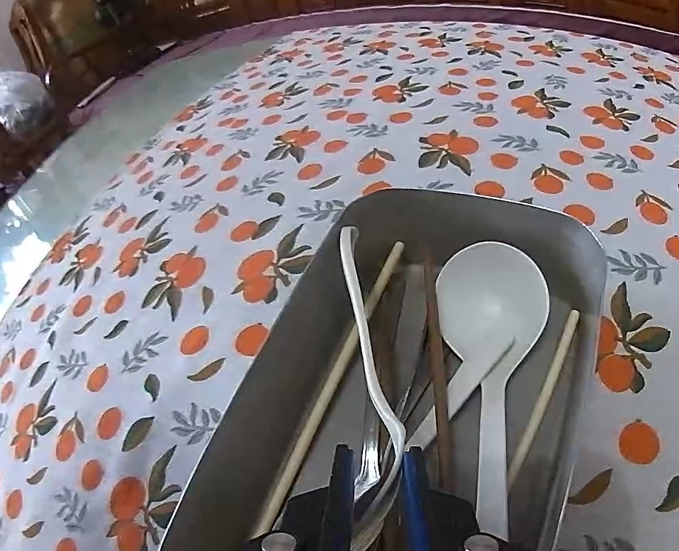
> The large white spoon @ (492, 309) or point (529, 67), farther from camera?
That's point (529, 67).
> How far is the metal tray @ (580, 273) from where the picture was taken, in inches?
The metal tray @ (580, 273) sits about 7.1 inches away.
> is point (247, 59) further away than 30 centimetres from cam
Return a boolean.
true
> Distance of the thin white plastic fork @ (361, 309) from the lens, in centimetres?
The camera is 21.1 centimetres from the thin white plastic fork @ (361, 309).
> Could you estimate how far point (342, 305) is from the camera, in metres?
Its depth is about 0.225 metres.
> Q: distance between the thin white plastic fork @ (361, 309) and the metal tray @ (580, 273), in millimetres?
Somewhere around 107 millimetres.
